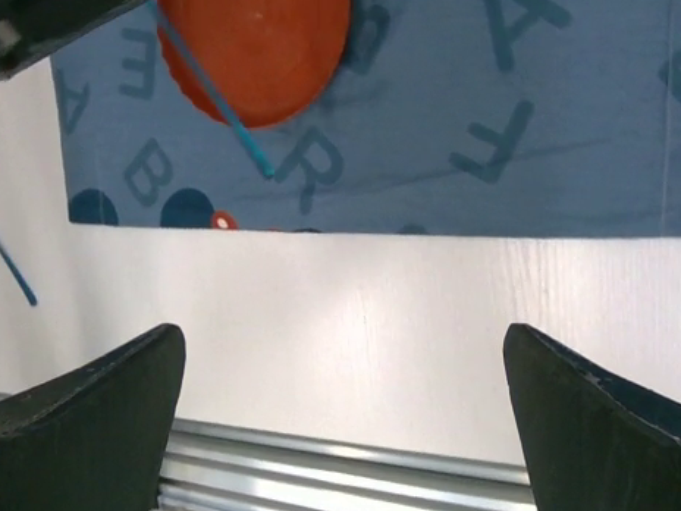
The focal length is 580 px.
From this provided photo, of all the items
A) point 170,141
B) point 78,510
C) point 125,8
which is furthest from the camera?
point 170,141

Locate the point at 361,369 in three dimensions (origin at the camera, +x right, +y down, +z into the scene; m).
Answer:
(0.017, 0.091, 0.463)

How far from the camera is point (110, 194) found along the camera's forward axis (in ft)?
1.826

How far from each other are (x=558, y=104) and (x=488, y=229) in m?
0.092

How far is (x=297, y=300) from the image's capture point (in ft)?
1.569

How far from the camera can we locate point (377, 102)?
0.408 m

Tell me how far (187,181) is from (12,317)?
1.087 ft

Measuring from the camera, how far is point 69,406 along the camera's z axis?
0.090 m

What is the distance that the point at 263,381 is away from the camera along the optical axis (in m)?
0.514

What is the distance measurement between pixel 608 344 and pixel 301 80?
28.4 centimetres

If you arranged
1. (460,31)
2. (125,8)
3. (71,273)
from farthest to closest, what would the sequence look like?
(71,273) → (460,31) → (125,8)

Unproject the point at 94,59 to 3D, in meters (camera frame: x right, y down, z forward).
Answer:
(-0.227, -0.181, 0.531)

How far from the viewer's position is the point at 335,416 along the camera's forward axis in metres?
0.485

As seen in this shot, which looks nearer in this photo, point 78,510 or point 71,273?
point 78,510

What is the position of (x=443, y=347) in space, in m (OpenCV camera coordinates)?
(0.077, 0.068, 0.425)

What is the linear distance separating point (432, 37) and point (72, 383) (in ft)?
1.129

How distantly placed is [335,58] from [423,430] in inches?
11.34

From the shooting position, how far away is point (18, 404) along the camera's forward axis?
0.301 feet

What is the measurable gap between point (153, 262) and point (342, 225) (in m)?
0.210

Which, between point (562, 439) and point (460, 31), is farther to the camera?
point (460, 31)

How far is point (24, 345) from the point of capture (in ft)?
2.221

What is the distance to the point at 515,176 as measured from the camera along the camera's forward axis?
0.373 meters

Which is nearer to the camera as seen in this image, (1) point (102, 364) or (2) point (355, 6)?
(1) point (102, 364)
